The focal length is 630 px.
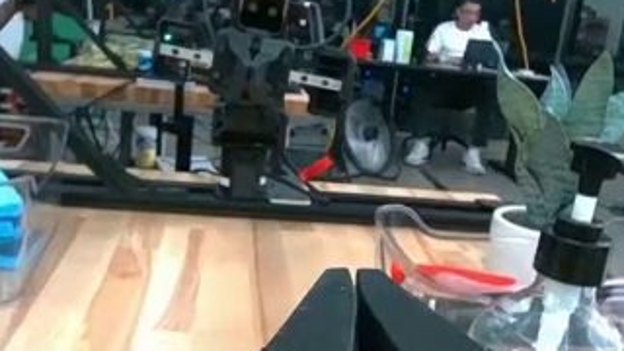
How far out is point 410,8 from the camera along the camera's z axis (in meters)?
4.674

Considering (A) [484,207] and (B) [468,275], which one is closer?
(B) [468,275]

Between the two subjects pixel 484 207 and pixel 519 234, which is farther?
pixel 484 207

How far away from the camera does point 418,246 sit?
738mm

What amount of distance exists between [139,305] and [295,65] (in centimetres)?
26.8

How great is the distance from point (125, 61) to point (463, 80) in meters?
3.172

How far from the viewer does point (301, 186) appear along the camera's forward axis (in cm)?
81.5

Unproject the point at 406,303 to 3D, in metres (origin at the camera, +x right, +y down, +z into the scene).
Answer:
(0.013, 0.018, 0.090)

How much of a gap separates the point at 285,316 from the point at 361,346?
45.5 cm

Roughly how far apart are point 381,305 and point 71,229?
644mm

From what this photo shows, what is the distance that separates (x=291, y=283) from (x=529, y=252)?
8.96 inches

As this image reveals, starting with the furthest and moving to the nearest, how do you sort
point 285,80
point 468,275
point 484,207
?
point 484,207
point 285,80
point 468,275

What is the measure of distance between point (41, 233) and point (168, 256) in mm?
124

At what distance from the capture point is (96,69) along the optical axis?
1875mm

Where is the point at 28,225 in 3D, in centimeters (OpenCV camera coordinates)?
(-25.2, 4.4, 55.7)

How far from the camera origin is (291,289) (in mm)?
588

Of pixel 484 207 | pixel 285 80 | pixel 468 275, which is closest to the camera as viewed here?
pixel 468 275

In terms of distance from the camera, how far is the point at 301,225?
77.1 cm

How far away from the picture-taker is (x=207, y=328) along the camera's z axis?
50.2 centimetres

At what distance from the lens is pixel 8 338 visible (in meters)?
0.454

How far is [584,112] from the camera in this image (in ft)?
1.932

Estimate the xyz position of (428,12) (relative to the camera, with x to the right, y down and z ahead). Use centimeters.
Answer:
(85.4, -119.6, 470.2)
